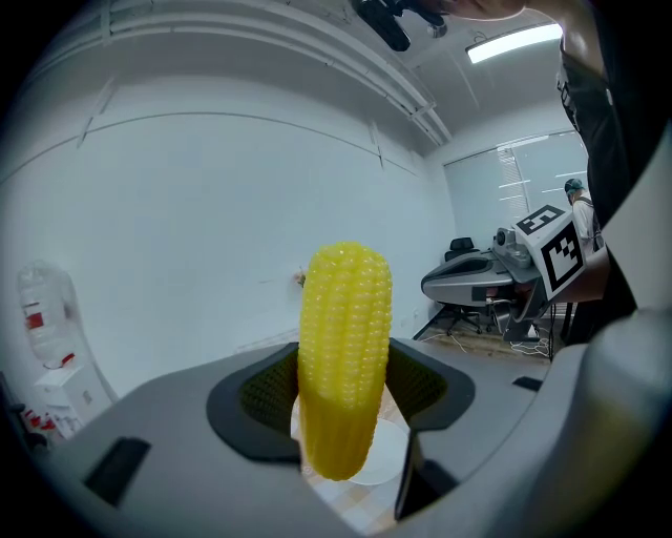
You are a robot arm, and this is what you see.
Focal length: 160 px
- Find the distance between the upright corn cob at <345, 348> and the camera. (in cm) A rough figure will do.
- Looks like 7 cm.
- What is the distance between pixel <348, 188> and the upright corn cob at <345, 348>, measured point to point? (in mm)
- They're about 1366 mm apart.
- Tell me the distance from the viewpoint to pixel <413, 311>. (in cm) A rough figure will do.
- Somewhere near 170 cm.
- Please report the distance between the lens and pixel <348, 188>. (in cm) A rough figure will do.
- Around 124 cm.
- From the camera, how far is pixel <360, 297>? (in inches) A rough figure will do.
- 3 in or so.
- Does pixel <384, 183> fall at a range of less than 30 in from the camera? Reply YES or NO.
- NO.
